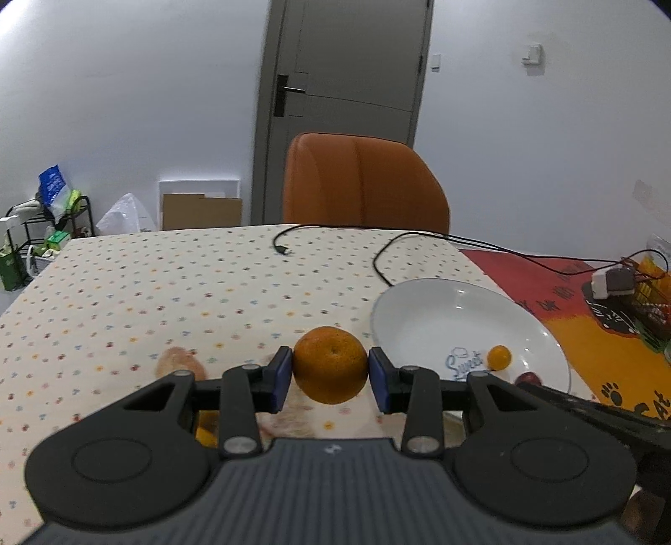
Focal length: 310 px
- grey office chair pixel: not found
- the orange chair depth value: 0.703 m
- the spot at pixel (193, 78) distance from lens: 1.197 m
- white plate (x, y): (428, 310)
